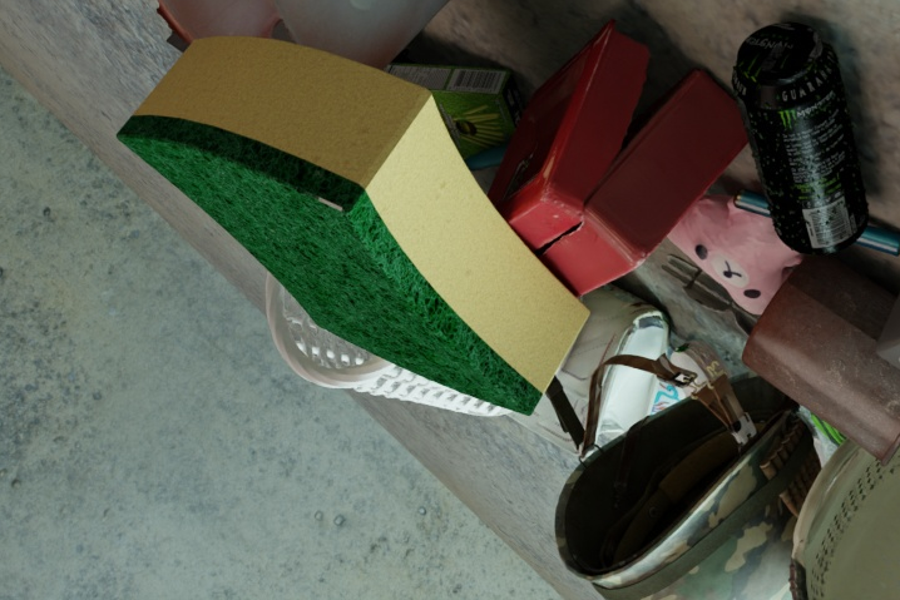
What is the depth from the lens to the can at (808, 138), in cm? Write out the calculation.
Edges: (773, 23), (831, 253)
Actual span across the view ≈ 12.4 cm
Apparent span = sqrt((831 - 773)^2 + (253 - 23)^2) = 237 px
Focal length ≈ 1150 px
Distance from the camera = focal length * actual span / apparent span = 1150 * 12.4 / 237 = 60.2 cm
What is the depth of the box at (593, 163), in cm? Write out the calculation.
Edges: (706, 70), (538, 256)
Actual span across the view ≈ 15.3 cm
Apparent span = sqrt((706 - 538)^2 + (256 - 70)^2) = 251 px
Distance from the camera = focal length * actual span / apparent span = 1150 * 15.3 / 251 = 70.1 cm
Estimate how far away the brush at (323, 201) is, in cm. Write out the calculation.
Edges: (192, 43), (552, 380)
Actual span across the view ≈ 29.1 cm
Apparent span = sqrt((552 - 192)^2 + (380 - 43)^2) = 493 px
Distance from the camera = focal length * actual span / apparent span = 1150 * 29.1 / 493 = 67.9 cm
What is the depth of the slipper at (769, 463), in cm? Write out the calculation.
Edges: (700, 343), (700, 574)
Actual span across the view ≈ 19.5 cm
Apparent span = 574 - 343 = 231 px
Distance from the camera = focal length * actual span / apparent span = 1150 * 19.5 / 231 = 97.1 cm
